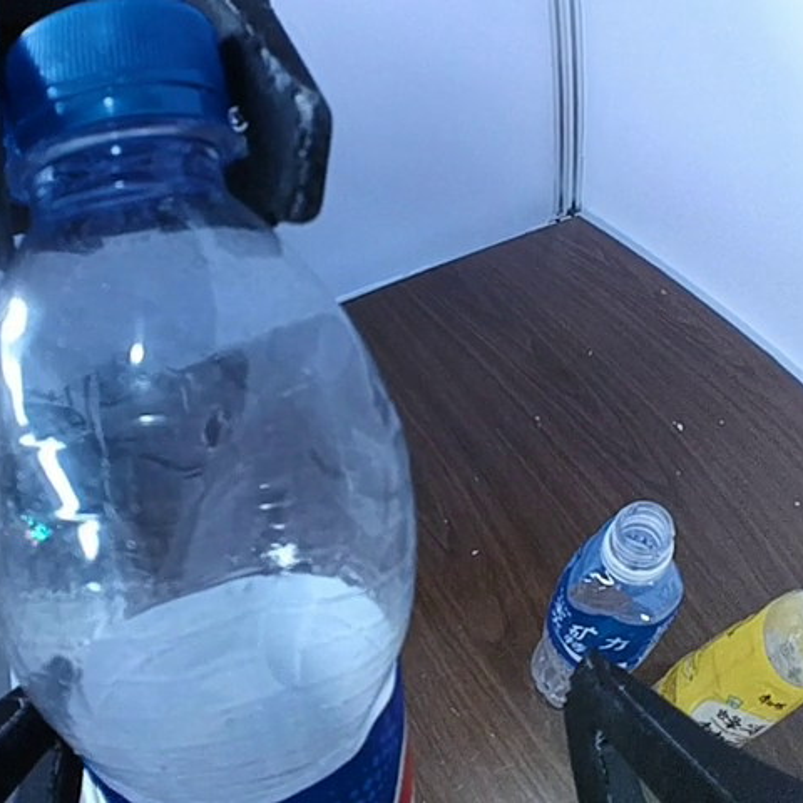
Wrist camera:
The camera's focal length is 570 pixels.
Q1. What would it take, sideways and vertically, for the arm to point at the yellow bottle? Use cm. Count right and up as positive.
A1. 19.2, -8.9

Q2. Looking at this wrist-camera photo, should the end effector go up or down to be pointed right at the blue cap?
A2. up

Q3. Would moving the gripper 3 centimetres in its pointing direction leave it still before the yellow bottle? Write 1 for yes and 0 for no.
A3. 1

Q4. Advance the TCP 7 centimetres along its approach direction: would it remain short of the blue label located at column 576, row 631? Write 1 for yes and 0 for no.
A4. 1

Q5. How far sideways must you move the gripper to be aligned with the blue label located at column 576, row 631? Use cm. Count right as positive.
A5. 11.9

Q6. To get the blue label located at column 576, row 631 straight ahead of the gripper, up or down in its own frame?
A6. down

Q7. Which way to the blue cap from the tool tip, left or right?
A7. left

